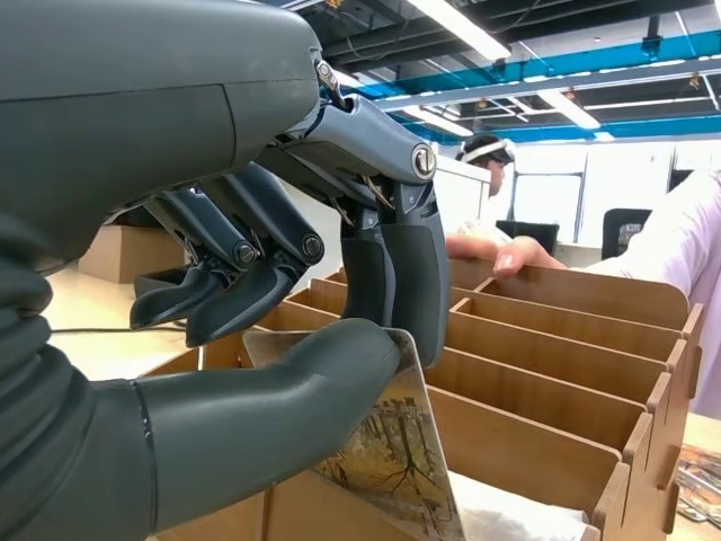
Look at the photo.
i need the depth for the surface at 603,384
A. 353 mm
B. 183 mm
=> B. 183 mm
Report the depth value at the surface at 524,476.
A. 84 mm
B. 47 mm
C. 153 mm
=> C. 153 mm
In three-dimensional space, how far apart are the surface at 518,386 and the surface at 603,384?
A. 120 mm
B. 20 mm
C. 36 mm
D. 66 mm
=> C. 36 mm
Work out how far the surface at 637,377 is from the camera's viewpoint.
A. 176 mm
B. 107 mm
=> A. 176 mm
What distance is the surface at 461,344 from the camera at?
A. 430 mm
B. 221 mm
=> B. 221 mm
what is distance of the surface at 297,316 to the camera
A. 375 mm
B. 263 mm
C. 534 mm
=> B. 263 mm
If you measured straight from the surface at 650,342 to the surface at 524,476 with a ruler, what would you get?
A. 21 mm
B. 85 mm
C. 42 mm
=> B. 85 mm
